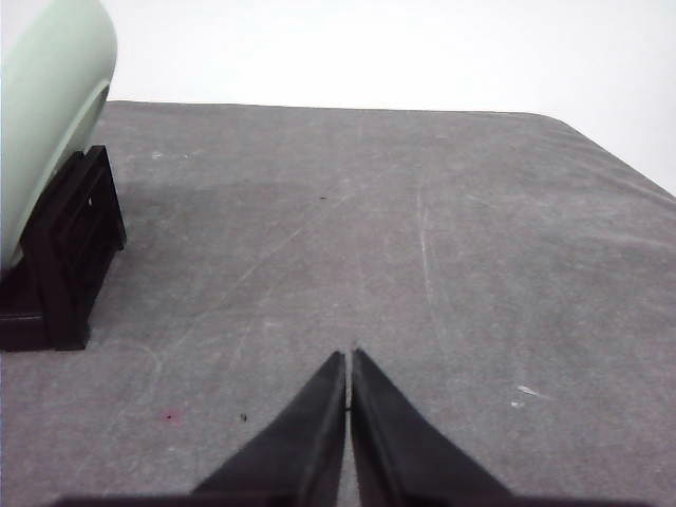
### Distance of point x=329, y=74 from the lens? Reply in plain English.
Looking through the camera, point x=329, y=74 is about 26.3 inches away.

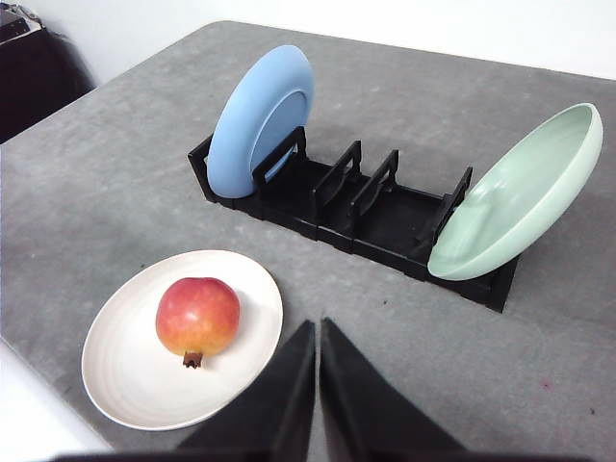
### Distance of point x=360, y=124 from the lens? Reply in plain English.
Looking through the camera, point x=360, y=124 is about 26.9 inches away.

